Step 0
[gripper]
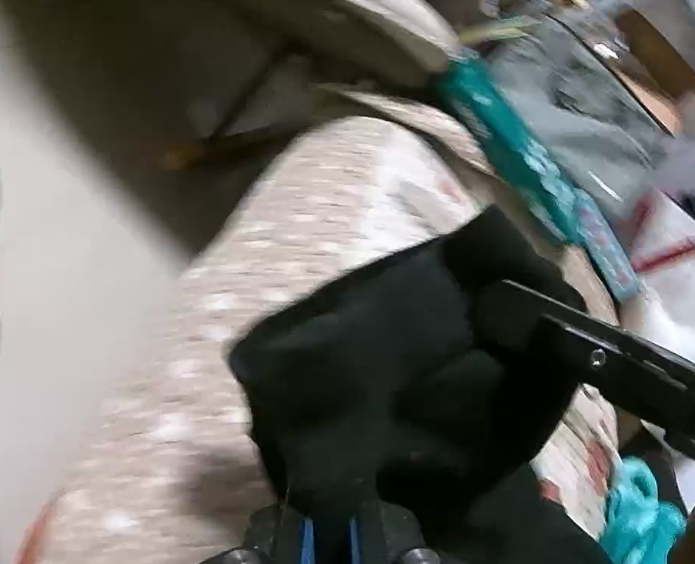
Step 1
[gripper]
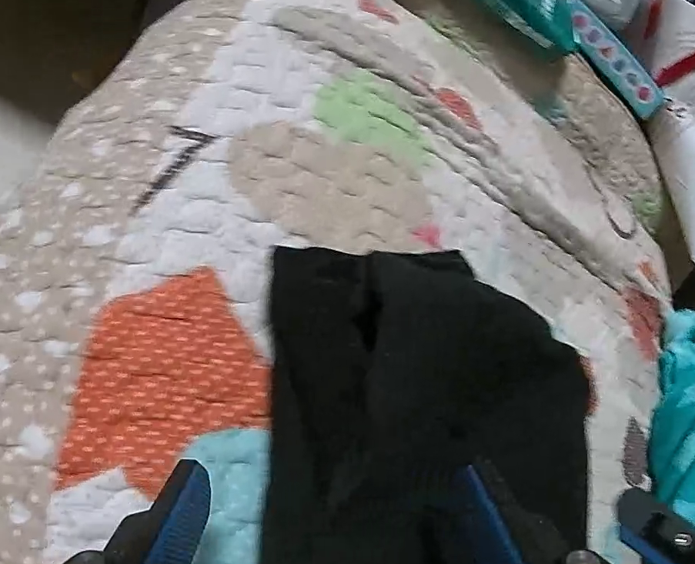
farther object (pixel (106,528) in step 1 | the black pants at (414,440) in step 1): The black pants at (414,440) in step 1.
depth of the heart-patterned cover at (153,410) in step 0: 8 inches.
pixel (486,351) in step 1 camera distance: 8 inches.
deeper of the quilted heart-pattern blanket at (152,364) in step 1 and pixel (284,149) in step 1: Pixel (284,149) in step 1.
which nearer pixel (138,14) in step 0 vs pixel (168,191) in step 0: Pixel (168,191) in step 0.
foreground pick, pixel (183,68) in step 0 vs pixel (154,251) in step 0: Pixel (154,251) in step 0.
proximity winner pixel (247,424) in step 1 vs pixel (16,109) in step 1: Pixel (247,424) in step 1.
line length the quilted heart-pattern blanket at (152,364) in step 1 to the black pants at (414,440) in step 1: 4 inches.
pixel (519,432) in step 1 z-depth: 7 inches.
